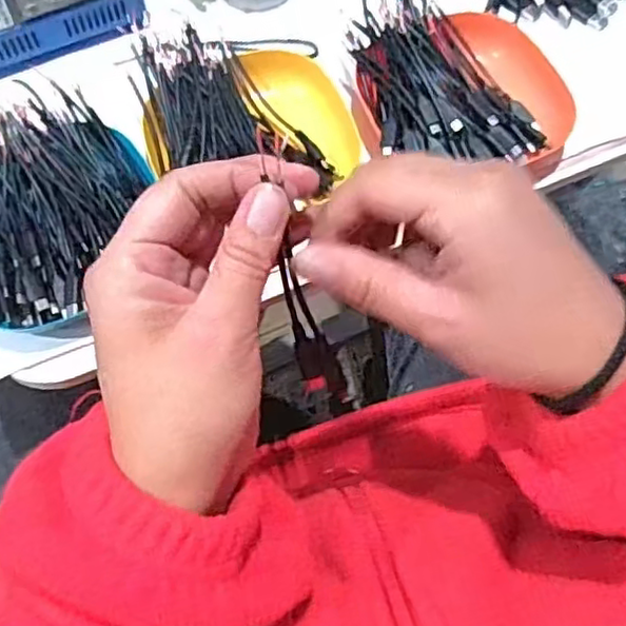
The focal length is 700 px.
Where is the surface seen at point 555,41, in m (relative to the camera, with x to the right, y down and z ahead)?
(0.189, -0.212, 0.544)

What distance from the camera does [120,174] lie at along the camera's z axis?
0.46m

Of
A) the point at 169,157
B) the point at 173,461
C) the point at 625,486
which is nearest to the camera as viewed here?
the point at 173,461

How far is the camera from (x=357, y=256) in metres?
0.26

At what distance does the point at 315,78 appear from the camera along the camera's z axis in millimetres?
495

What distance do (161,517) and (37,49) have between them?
0.41 metres

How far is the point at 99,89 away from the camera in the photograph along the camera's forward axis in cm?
47.3

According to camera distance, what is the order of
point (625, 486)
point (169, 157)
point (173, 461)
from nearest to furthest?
point (173, 461) → point (625, 486) → point (169, 157)

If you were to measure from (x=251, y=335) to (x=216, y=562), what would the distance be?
0.08 m

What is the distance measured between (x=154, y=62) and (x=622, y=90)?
34.5cm

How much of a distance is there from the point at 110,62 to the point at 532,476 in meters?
0.38

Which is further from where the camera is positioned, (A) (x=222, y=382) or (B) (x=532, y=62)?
(B) (x=532, y=62)

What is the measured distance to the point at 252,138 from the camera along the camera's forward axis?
47.0 centimetres

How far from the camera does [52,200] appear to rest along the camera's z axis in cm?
45.1

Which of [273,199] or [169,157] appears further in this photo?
[169,157]

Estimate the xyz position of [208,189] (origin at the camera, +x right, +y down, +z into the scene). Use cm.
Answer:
(-3.8, -4.5, 25.1)

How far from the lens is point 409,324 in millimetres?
259

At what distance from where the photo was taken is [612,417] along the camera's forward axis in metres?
0.26

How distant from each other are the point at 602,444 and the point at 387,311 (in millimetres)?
91

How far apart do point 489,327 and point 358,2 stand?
0.36 m

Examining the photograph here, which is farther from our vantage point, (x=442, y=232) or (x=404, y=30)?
(x=404, y=30)

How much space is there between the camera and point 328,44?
53.3 centimetres

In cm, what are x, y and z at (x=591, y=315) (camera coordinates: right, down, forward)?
(9.7, 0.0, 24.8)
